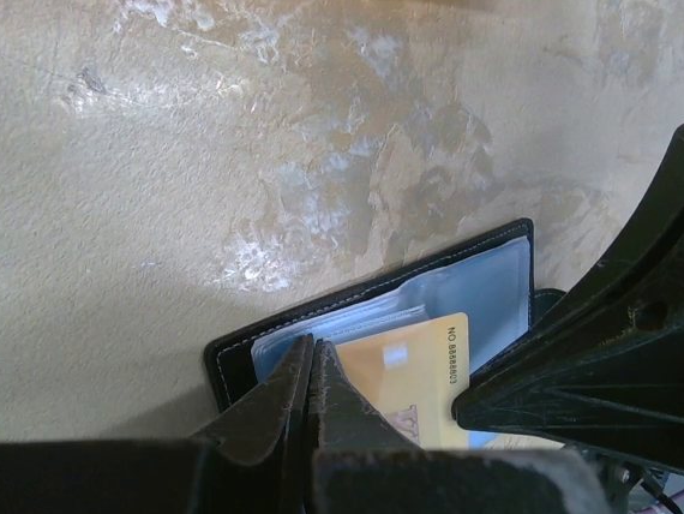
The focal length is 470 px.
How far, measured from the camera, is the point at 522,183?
21.3 cm

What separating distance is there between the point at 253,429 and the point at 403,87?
125 millimetres

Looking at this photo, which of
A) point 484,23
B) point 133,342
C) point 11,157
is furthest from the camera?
point 484,23

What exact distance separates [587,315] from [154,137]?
13.7 centimetres

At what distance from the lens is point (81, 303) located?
11.3 cm

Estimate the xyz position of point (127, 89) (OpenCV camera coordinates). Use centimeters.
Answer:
(-5.1, -4.0, 11.1)

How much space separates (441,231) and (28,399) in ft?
0.47

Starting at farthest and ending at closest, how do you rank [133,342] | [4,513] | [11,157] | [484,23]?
[484,23]
[133,342]
[11,157]
[4,513]

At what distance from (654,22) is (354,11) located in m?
0.21

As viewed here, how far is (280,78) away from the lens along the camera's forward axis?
13.4 centimetres

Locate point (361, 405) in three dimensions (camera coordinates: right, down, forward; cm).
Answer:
(0.4, 2.9, 9.1)

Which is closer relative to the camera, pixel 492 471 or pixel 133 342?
pixel 492 471

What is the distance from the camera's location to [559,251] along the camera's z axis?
244 mm

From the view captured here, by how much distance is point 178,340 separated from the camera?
5.11 inches

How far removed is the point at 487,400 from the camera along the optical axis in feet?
0.54

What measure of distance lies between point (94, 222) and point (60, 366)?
3.7 cm

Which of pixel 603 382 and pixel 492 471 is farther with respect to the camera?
pixel 603 382

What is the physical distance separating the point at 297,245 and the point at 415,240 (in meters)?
0.05

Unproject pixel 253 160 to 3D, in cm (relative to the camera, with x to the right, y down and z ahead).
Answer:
(-2.5, -2.7, 13.4)

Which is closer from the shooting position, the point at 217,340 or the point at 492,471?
the point at 492,471

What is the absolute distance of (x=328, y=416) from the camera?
0.276 feet

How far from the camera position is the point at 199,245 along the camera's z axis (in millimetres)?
129

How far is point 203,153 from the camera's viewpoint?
12.5cm
